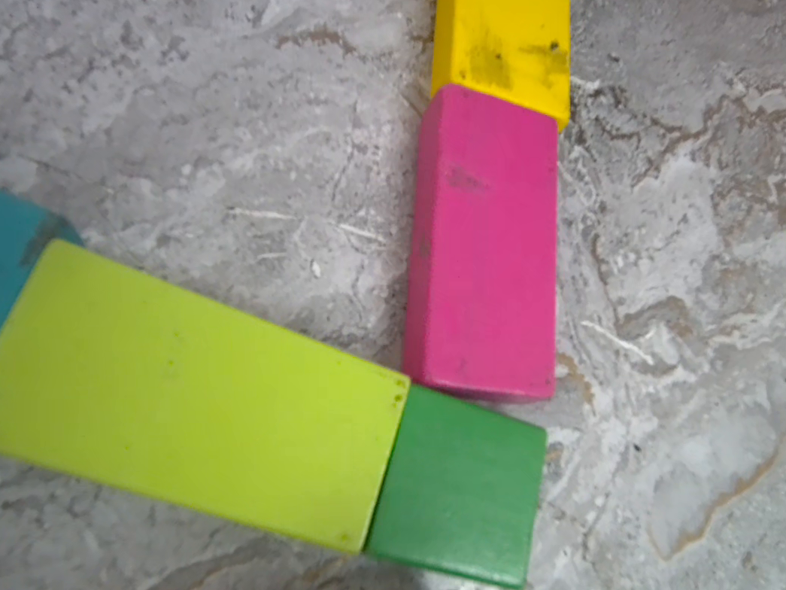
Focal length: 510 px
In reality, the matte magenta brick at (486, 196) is 0.03 metres wide.
